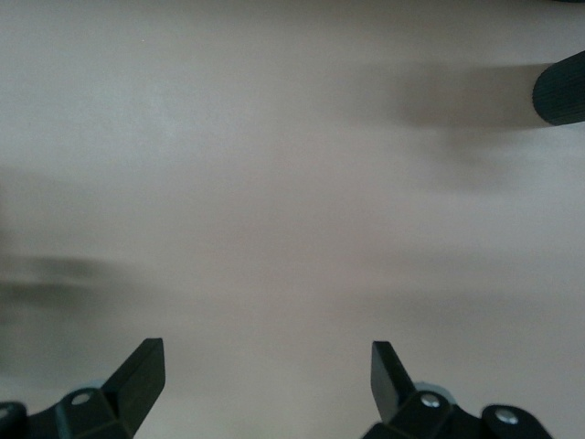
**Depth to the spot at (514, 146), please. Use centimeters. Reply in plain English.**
The depth of the spot at (514, 146) is 55.9 cm.

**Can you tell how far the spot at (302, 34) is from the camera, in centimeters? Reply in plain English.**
From the lens, the spot at (302, 34) is about 54.1 cm away.

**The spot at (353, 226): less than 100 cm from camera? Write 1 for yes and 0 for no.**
1

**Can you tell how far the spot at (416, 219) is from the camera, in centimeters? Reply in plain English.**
The distance from the camera to the spot at (416, 219) is 58.0 cm.

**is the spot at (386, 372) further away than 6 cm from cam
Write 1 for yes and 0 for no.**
1

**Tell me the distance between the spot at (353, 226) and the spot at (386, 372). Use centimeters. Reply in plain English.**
A string stretched from the spot at (353, 226) to the spot at (386, 372) would measure 46.9 cm.

